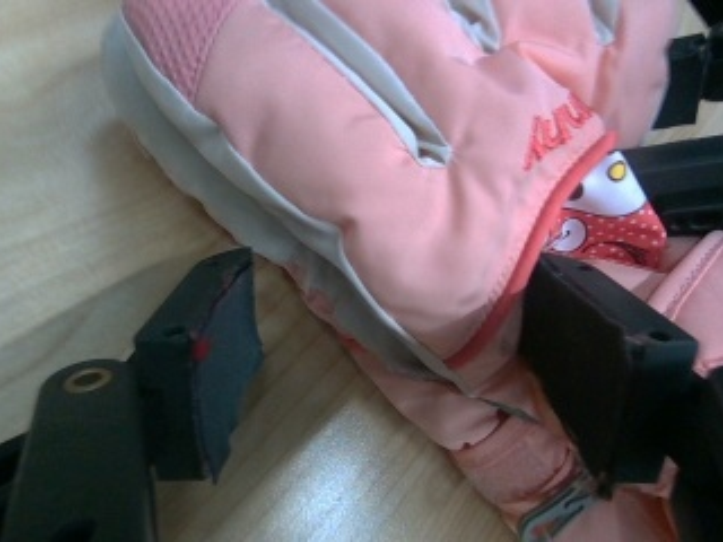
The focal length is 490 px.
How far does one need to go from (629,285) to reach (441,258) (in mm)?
36

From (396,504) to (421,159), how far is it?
82 millimetres

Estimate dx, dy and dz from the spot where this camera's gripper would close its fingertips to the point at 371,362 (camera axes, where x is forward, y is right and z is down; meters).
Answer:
(0.010, -0.004, 0.016)

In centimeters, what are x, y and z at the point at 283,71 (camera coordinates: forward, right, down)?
(9.6, -1.5, -3.9)

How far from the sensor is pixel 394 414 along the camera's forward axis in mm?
127

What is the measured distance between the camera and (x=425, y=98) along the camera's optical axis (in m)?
0.103

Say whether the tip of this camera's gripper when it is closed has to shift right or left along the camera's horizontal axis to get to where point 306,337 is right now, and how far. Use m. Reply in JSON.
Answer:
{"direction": "left", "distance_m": 0.020}

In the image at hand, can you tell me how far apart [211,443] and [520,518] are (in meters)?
0.088

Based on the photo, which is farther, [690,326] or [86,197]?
[86,197]

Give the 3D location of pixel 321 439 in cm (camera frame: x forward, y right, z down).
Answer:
(11.6, -0.9, 4.0)

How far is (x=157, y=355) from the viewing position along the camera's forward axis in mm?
66

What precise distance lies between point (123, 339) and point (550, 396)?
0.085 meters

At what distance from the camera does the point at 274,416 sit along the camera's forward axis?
0.368 ft

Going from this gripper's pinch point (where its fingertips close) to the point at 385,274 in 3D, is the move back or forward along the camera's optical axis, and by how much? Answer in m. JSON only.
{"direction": "back", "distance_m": 0.018}

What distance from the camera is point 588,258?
10.1 centimetres

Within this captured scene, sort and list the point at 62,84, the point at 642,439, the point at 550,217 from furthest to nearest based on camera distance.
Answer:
the point at 62,84
the point at 550,217
the point at 642,439

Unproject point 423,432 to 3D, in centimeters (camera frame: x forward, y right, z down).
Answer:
(12.9, 1.6, 4.2)

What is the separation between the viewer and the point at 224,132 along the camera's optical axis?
9.6 cm

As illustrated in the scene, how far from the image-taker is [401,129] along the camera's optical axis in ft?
0.332

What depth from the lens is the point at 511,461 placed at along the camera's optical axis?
0.391ft

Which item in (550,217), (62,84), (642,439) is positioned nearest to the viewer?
(642,439)

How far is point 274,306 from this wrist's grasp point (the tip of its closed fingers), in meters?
0.029

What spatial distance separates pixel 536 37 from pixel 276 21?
2.56 inches

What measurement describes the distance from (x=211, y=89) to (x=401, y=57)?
0.039 meters

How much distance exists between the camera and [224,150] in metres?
0.097

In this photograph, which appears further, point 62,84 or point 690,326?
point 62,84

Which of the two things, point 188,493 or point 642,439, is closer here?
point 642,439
